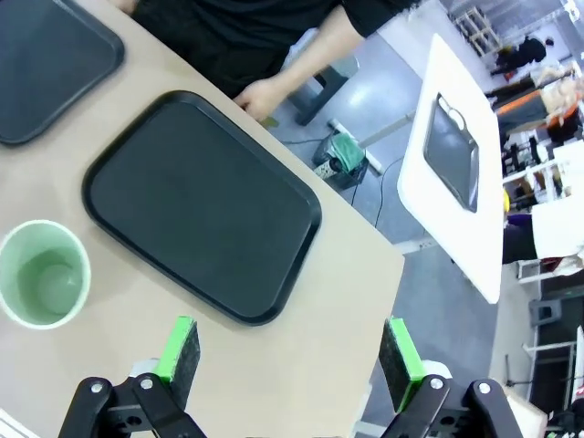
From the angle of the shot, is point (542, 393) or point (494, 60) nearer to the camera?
point (542, 393)

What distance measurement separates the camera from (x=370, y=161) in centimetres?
201.7

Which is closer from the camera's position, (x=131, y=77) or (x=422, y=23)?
(x=131, y=77)

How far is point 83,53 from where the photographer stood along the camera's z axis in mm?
403

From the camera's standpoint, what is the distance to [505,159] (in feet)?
11.802

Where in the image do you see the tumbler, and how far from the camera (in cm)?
[45,275], 31.8 cm

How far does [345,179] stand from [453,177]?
3.064ft

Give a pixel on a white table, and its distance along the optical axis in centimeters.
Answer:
(452,155), 95.9 centimeters

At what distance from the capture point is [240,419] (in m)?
0.420

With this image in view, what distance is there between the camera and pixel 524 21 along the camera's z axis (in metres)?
3.291

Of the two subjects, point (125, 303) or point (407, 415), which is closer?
point (407, 415)

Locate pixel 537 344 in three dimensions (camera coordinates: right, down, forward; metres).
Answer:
(3.328, 1.601, 3.396)

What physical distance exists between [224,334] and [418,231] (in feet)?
6.529

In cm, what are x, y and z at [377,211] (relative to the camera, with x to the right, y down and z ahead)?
(51.5, -9.5, 197.9)

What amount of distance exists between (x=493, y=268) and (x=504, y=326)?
2575mm

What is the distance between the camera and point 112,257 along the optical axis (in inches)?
15.12

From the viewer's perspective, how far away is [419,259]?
205.6 cm

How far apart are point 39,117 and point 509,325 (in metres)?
3.993

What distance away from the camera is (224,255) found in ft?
1.541
